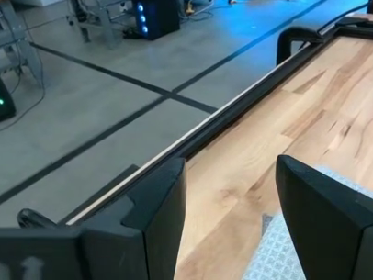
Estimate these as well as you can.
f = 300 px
the folded grey cloth at (273, 252) lateral displacement (centimetres): right by 4.8
